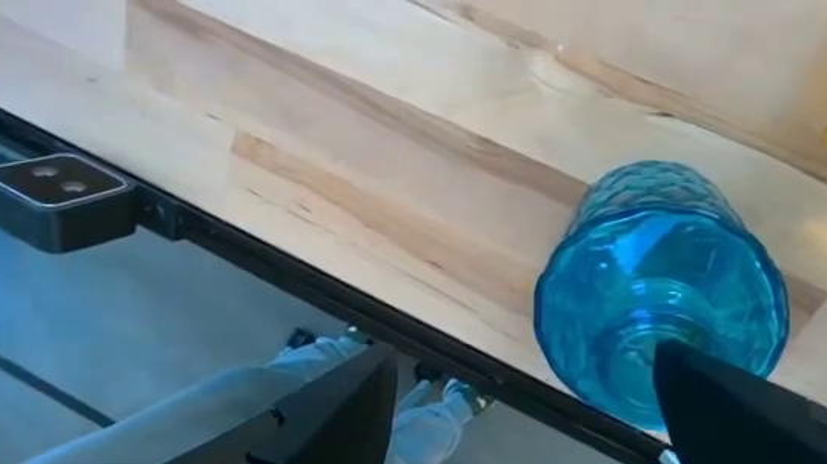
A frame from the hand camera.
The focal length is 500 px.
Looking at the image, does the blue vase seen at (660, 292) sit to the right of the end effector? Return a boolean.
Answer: true
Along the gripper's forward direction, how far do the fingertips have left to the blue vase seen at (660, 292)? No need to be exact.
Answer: It's 1 centimeter.
